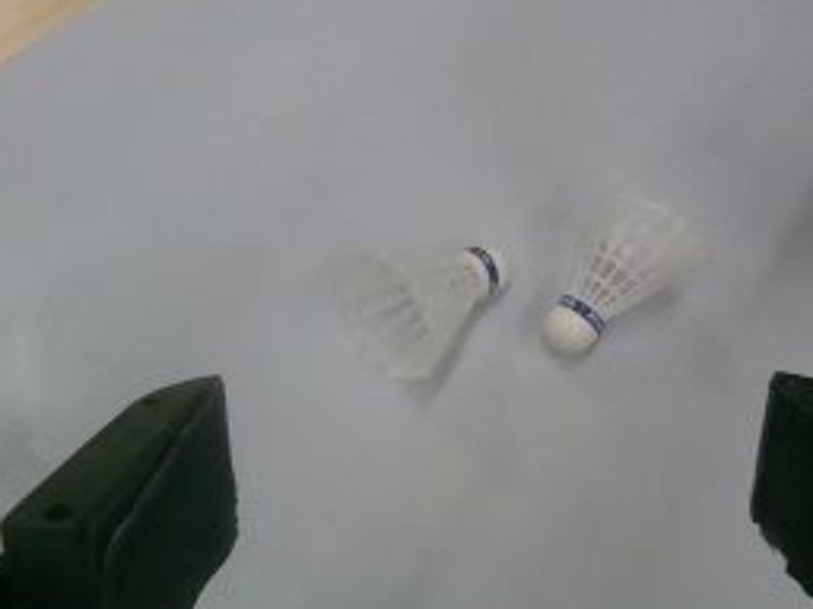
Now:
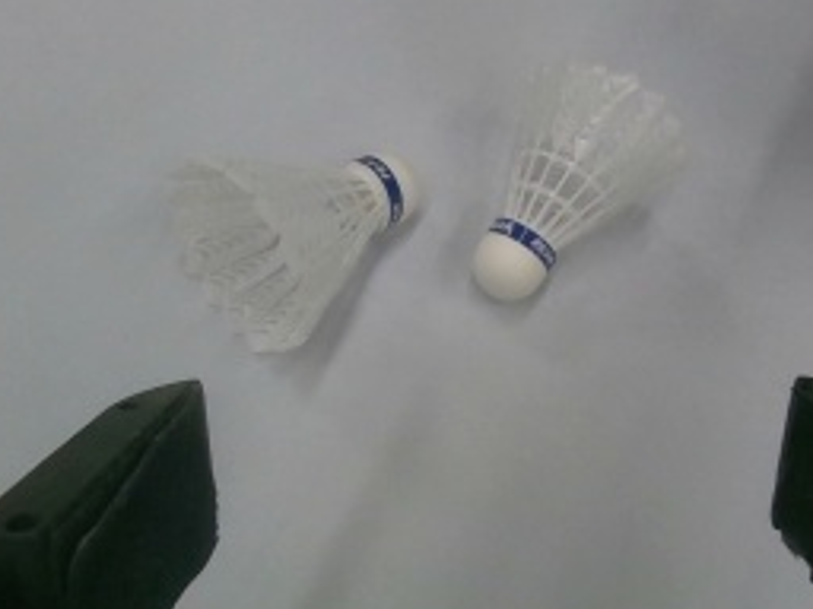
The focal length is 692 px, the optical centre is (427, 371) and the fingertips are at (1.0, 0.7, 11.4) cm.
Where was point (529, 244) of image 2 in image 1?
[585, 316]
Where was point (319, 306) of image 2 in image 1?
[438, 351]
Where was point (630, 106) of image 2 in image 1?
[663, 225]
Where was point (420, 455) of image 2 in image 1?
[499, 460]
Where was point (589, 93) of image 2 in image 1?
[634, 214]
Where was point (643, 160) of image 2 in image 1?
[670, 262]
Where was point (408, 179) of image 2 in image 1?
[503, 263]
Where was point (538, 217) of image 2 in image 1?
[593, 296]
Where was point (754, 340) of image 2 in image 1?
[754, 391]
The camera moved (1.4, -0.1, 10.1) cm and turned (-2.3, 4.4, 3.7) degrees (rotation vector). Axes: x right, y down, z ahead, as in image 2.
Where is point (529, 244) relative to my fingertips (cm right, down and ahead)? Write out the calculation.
Match in image 1: (585, 316)
Lens distortion: small
Corrected for the turn = (585, 316) rotated by (2.3, -4.4, -3.7) degrees = (526, 281)
Disparity in y = 281 - 244 = 37 px
Pixels from centre = 281 - 371 = -90 px
Depth = (focal length · move down - pixels from centre · move ahead) / disparity = (692 · (-0.1) - (-90) · 10.1) / 37 = (-69.2 - (-909)) / 37 = 839.8 / 37 = 22.7 cm
Right of the camera = (x - centre x) · depth / focal length = (529 - 427) · 22.7 / 692 = 3.3 cm
Down from the camera = (y - centre y) · depth / focal length = (244 - 371) · 22.7 / 692 = -4.2 cm
Offset = (right, down, depth) - fingertips = (3.3, -4.2, 22.7) - (1.0, 0.7, 11.4) = (2.3, -4.9, 11.3) cm
Would the fingertips close on that exact spot? no
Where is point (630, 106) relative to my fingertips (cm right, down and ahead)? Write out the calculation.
Match in image 1: (663, 225)
Lens distortion: small
Corrected for the turn = (663, 225) rotated by (2.3, -4.4, -3.7) degrees = (596, 186)
Disparity in y = 186 - 106 = 80 px
Pixels from centre = 186 - 371 = -185 px
Depth = (focal length · move down - pixels from centre · move ahead) / disparity = (692 · (-0.1) - (-185) · 10.1) / 80 = (-69.2 - (-1868.5)) / 80 = 1799.3 / 80 = 22.5 cm
Right of the camera = (x - centre x) · depth / focal length = (630 - 427) · 22.5 / 692 = 6.6 cm
Down from the camera = (y - centre y) · depth / focal length = (106 - 371) · 22.5 / 692 = -8.6 cm
Offset = (right, down, depth) - fingertips = (6.6, -8.6, 22.5) - (1.0, 0.7, 11.4) = (5.6, -9.3, 11.1) cm
Would the fingertips close on that exact spot? no
